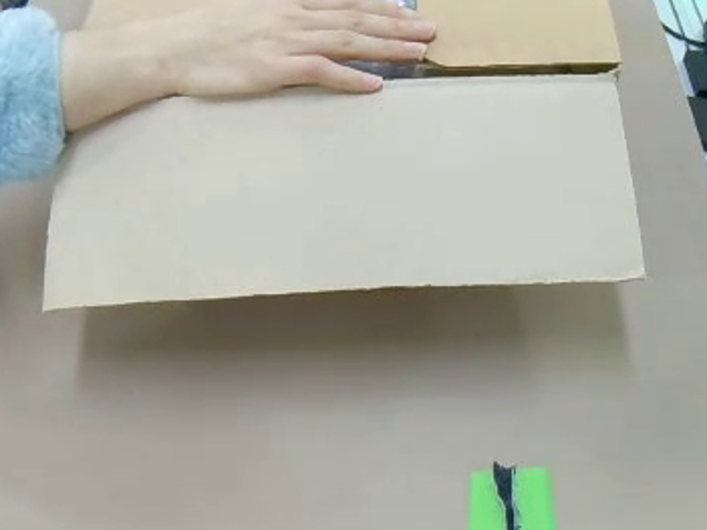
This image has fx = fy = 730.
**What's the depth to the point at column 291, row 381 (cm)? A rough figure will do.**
44 centimeters

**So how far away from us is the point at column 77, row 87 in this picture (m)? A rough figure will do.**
0.40 meters

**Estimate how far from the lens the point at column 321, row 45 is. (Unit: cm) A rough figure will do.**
42 centimeters

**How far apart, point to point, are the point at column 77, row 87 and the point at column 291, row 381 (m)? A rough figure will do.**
0.22 meters

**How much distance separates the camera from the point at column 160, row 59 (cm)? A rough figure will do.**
41 centimeters

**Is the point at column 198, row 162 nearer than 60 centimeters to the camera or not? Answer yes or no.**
Yes

